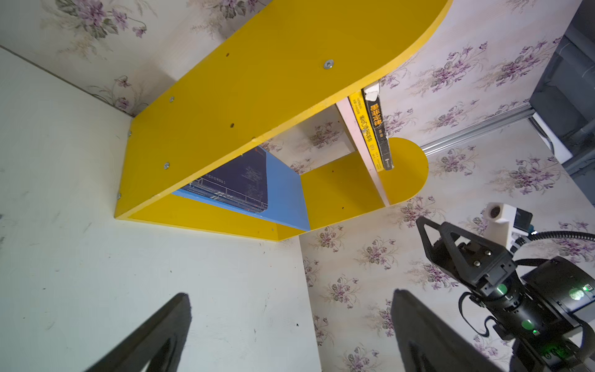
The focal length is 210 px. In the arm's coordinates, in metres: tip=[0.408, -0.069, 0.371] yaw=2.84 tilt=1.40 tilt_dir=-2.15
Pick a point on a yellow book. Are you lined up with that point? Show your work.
Yellow book: at (356, 98)
Spot straight below the gripper: (14, 367)
Gap right in the image ≈ 0.029 m
Gap up in the image ≈ 0.177 m
Image right, in the arm's axes = (cos(yaw), sin(yaw)) = (cos(2.84), sin(2.84)) = (-0.955, 0.297)
Image up, in the arm's axes = (-sin(yaw), cos(yaw)) = (-0.297, -0.955)
Move = gap right × image right + gap up × image up = 0.029 × (-0.955, 0.297) + 0.177 × (-0.297, -0.955) = (-0.080, -0.160) m
Target = tip + move = (0.408, -0.069) + (-0.080, -0.160) = (0.328, -0.229) m
Length of the move = √((-0.080)² + (-0.160)²) = 0.179 m
Lined up (within 0.02 m)? 0.179 ≥ 0.02, so no
